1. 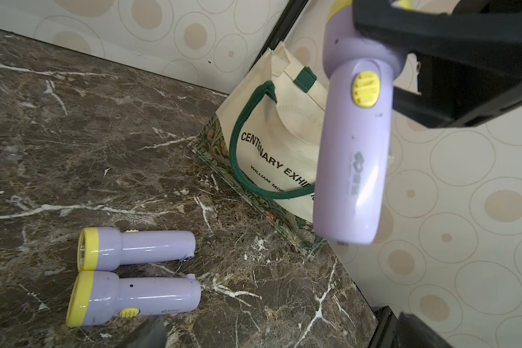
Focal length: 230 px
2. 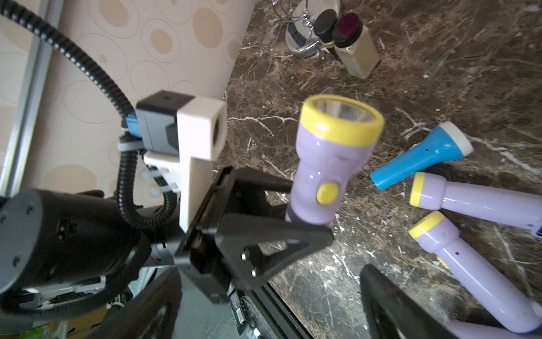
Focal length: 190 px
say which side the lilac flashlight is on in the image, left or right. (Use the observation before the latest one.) right
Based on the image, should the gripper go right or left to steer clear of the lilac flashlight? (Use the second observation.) left
